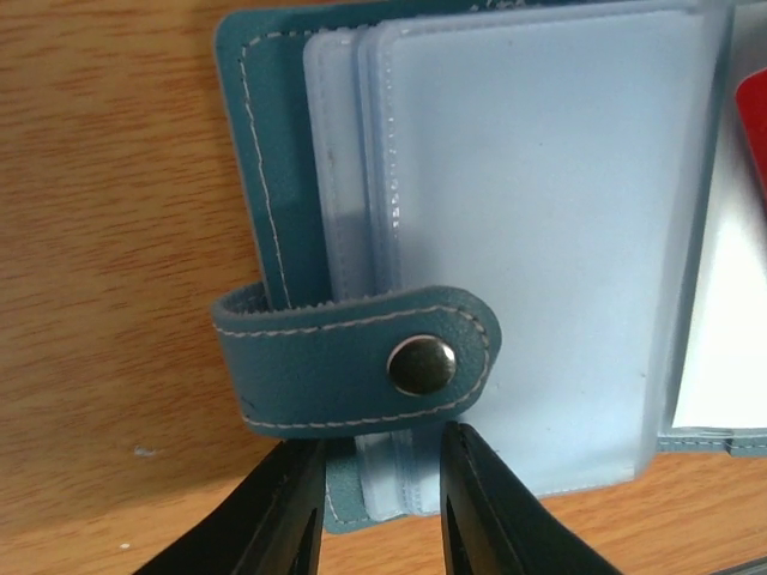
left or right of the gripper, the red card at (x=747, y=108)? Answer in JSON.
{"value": "right"}
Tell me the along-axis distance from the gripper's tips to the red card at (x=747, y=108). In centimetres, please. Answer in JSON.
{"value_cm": 1.0}
